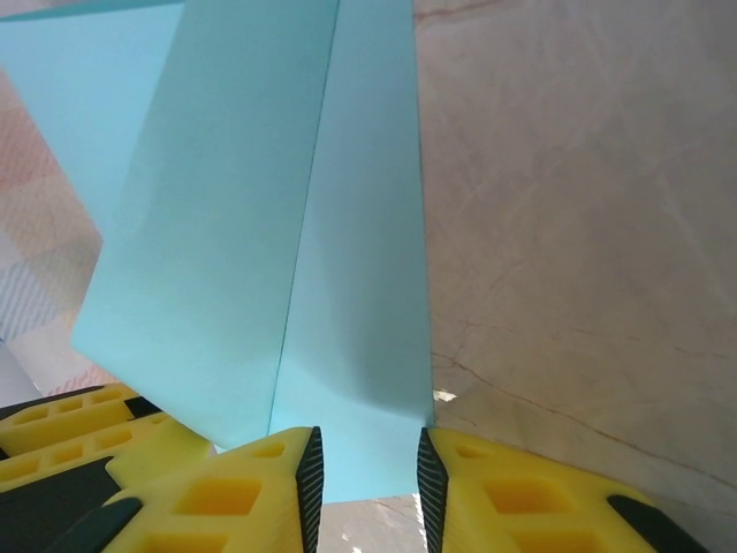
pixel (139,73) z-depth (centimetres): 9.1
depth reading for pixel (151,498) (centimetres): 6.3
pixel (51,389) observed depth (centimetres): 48.3
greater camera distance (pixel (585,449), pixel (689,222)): pixel (585,449)
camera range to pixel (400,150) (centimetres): 6.2
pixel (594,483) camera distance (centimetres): 6.5
